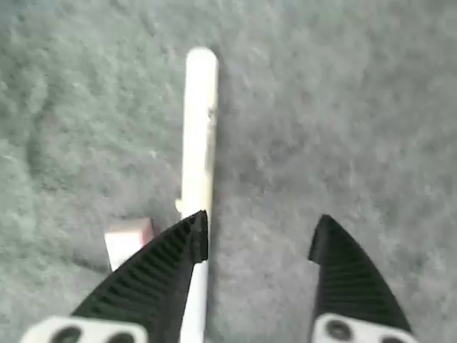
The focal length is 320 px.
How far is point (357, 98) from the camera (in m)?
0.134
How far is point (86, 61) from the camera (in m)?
0.126
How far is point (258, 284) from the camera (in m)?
0.157
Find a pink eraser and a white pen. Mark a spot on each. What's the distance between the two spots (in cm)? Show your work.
Pink eraser: pixel (127, 241), depth ≈ 13.3 cm
White pen: pixel (201, 121), depth ≈ 12.8 cm
Offset in the image plane ≈ 5.7 cm
Depth offset = 13.3 - 12.8 = 0.5 cm
Distance = √(offset in the image plane² + depth offset²) = √(5.7² + 0.5²) = 5.7 cm
